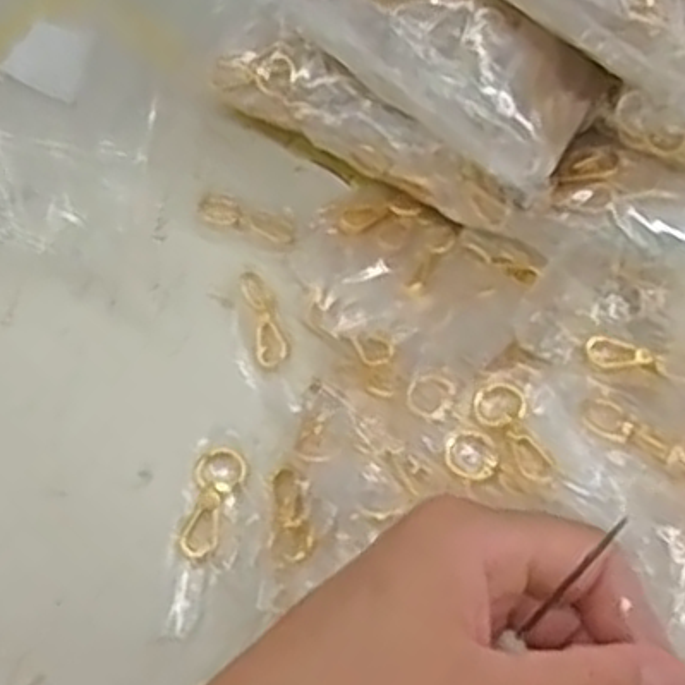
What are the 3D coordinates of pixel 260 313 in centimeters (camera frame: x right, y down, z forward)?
(-3.9, -1.4, 52.1)

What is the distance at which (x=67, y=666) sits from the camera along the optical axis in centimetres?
43.2

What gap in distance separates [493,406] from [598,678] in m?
0.163

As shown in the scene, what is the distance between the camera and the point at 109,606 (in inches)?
17.56

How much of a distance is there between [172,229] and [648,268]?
23.0 centimetres

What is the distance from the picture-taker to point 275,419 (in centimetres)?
48.9

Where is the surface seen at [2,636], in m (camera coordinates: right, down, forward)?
(-0.133, 0.114, 0.435)

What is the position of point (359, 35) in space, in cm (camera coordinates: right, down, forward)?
(0.8, -14.1, 49.7)

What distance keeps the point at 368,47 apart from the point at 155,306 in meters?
0.157

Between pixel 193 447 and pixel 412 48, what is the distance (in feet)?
0.661

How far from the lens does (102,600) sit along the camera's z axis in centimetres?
44.7

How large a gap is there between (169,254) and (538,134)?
187mm

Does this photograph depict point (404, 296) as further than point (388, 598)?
Yes

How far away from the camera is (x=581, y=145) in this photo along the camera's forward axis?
1.770 ft

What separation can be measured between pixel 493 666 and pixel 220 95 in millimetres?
362

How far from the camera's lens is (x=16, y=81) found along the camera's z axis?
57.1 centimetres

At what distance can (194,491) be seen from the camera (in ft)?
1.548

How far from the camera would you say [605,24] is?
45.1 centimetres

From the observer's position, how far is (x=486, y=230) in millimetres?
534
